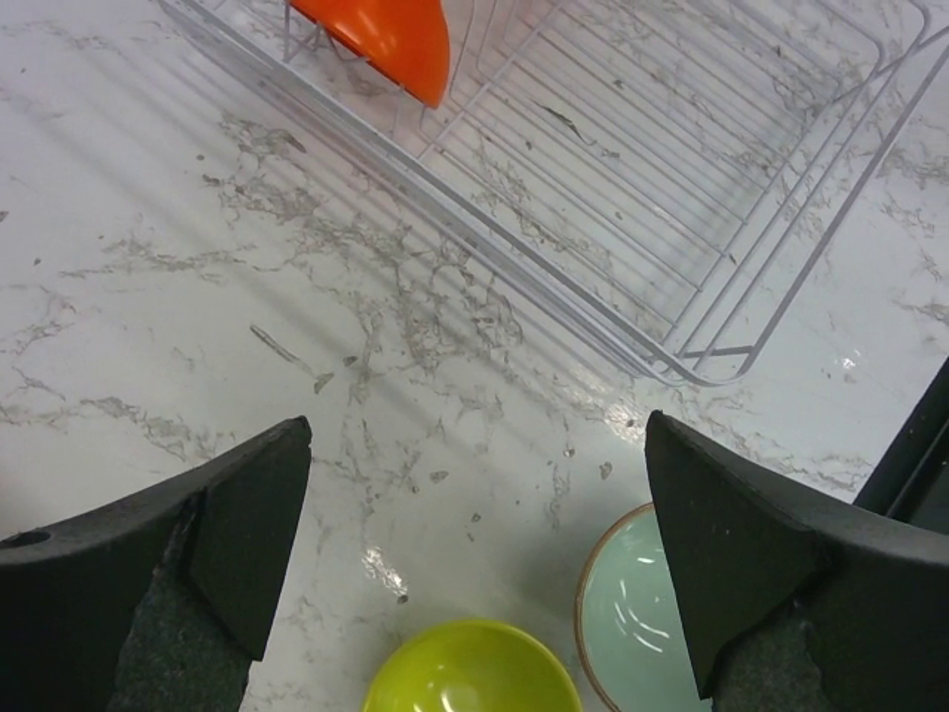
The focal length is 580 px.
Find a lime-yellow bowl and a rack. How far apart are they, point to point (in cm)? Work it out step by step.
Lime-yellow bowl: at (472, 669), depth ≈ 31.5 cm
Rack: at (638, 193), depth ≈ 40.0 cm
Gap across the image ≈ 30.5 cm
Depth gap = 40.0 − 31.5 = 8.5 cm
Straight-line distance = √(gap across the image² + depth gap²) = √(30.5² + 8.5²) = 31.7 cm
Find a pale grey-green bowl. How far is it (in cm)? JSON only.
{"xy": [641, 623], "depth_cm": 32.4}
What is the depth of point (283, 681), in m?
0.326
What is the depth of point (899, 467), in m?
0.383
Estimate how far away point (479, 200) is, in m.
0.389
